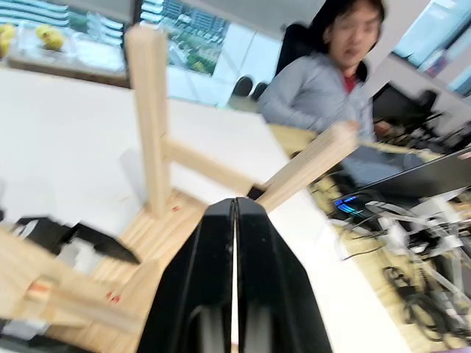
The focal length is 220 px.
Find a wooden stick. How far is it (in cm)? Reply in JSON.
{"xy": [335, 143], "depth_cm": 17.9}
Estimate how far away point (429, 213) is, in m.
0.549
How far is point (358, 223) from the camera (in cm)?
50.6
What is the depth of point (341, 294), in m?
0.386
